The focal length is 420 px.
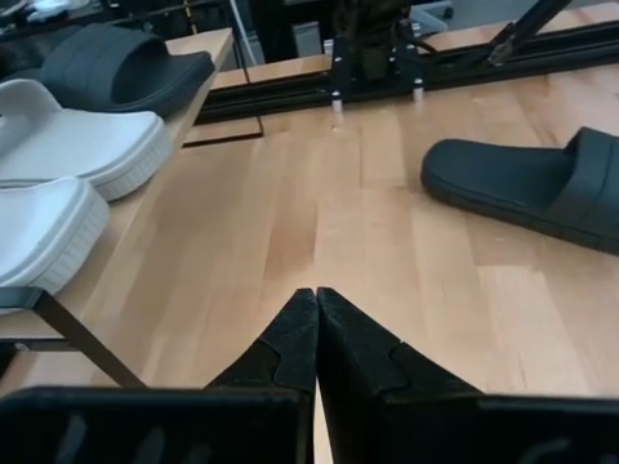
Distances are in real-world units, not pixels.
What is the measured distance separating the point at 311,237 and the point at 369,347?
35.1 cm

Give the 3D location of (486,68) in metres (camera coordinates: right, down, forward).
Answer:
(0.226, -0.210, 0.558)

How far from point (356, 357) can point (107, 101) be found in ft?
1.050

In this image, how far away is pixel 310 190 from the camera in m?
0.475

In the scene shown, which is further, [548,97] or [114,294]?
[548,97]

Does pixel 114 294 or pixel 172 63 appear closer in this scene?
pixel 172 63

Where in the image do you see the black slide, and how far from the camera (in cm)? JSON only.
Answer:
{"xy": [566, 187], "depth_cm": 34.1}

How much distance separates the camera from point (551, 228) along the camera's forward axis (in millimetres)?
367

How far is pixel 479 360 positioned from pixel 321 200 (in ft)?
0.741

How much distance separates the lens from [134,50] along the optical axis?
32.9 centimetres

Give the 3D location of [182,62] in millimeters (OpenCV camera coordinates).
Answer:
(-107, -142, 343)

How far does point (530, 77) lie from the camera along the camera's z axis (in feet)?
1.824

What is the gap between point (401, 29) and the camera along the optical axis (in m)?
0.559

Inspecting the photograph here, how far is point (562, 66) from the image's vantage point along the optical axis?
550 mm

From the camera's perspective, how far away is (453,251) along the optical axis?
381mm

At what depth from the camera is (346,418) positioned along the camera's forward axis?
2.89 inches

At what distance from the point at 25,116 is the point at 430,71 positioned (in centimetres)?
47.9

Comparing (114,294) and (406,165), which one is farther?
(406,165)
